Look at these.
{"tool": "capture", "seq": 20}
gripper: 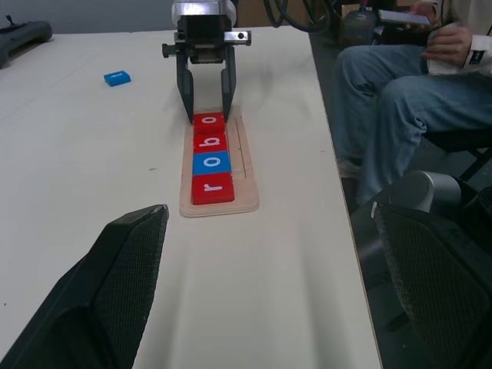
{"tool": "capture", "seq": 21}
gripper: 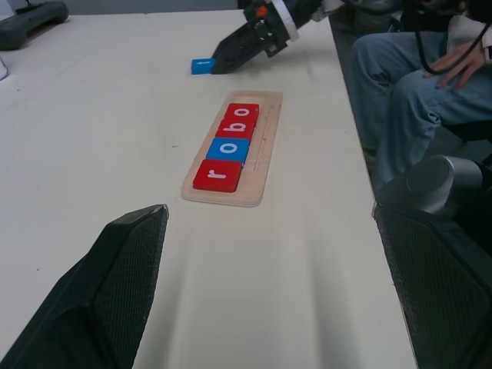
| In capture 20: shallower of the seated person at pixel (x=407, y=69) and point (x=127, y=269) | point (x=127, y=269) |
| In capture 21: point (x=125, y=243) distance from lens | 7.1cm |
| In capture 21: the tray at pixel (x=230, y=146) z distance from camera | 26.6cm |
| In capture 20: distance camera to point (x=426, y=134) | 91.1cm |
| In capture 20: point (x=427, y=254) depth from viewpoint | 7.4cm |
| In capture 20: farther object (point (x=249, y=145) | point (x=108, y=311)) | point (x=249, y=145) |
